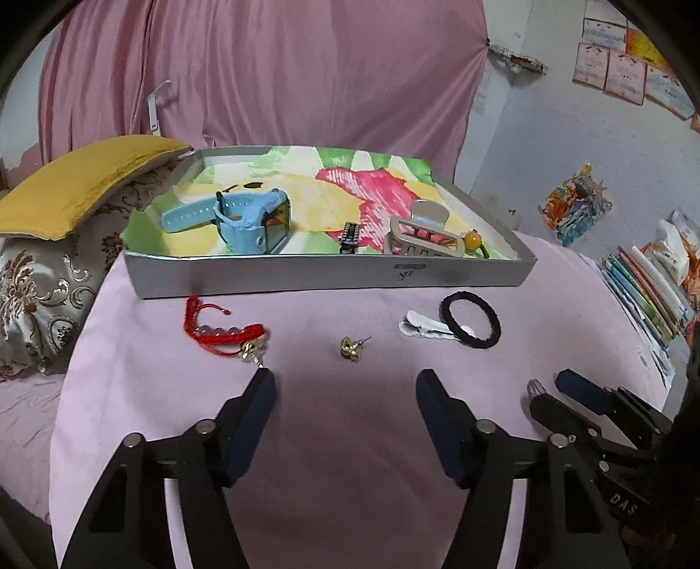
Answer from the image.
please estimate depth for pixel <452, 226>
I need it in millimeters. Roughly 300 mm.
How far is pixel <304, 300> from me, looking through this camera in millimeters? Roughly 167 mm.
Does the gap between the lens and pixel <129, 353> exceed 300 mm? No.
